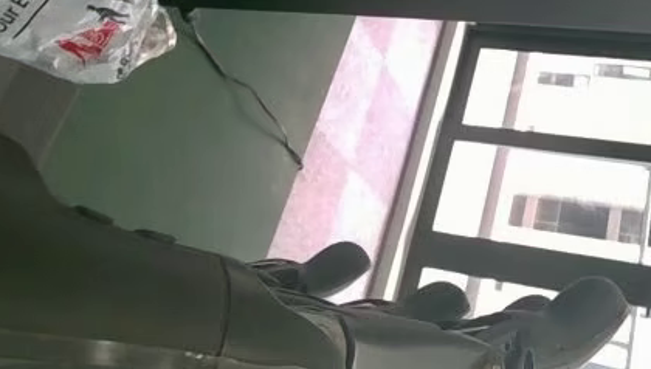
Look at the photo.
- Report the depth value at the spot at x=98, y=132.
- 518 mm
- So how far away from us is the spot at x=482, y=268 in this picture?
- 2966 mm
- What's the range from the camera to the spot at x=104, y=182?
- 533 mm
